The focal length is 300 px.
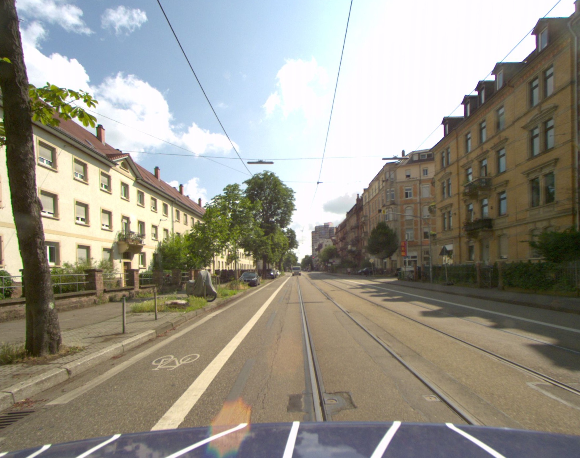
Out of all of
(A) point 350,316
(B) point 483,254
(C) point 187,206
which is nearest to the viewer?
(A) point 350,316

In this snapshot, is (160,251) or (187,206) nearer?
(160,251)

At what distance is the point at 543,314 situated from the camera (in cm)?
913

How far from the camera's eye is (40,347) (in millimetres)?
5003

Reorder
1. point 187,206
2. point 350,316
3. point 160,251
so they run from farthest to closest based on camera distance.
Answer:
point 187,206
point 160,251
point 350,316

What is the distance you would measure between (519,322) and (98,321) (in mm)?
12743

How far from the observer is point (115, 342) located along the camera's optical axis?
688cm

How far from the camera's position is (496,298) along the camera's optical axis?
505 inches

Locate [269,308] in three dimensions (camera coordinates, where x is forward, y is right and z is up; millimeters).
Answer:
(12543, -895, -3444)

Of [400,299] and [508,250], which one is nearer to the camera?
[400,299]

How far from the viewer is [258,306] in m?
13.3

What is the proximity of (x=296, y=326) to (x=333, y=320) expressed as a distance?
4.43 feet

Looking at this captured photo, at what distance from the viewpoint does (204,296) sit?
45.3ft

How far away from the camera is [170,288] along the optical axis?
67.0ft

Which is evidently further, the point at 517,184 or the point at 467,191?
the point at 467,191

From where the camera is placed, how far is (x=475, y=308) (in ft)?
34.8

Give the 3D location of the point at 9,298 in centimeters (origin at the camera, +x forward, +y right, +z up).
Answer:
(967, -914, -230)

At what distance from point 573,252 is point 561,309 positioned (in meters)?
7.33

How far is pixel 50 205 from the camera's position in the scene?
18.9 m

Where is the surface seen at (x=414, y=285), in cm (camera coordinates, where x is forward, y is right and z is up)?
(2282, 976, -445)

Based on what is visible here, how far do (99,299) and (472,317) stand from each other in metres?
14.5

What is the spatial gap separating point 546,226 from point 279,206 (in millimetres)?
29628

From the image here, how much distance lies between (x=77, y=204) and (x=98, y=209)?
6.05 feet
